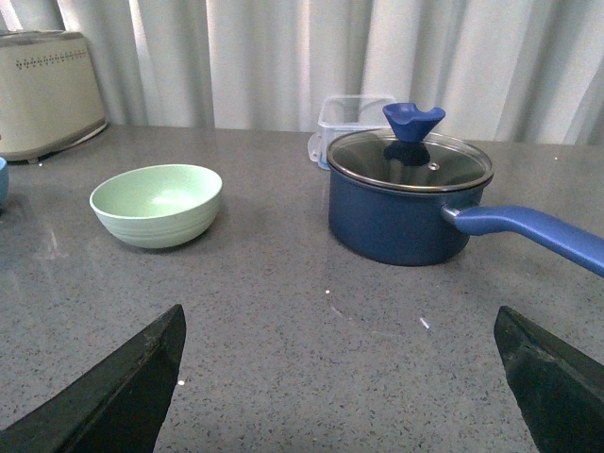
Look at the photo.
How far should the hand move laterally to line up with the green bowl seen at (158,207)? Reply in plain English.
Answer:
The sideways correction needed to align the end effector with the green bowl seen at (158,207) is 18.8 cm left.
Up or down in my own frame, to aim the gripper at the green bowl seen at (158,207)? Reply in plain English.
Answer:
To aim directly at the green bowl seen at (158,207), the end effector must shift, in its own frame, down.
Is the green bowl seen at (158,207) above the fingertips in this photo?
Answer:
Yes.
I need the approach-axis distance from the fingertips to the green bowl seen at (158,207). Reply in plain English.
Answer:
Along the gripper's pointing direction, the green bowl seen at (158,207) lies ahead of the fingertips by 33.9 cm.
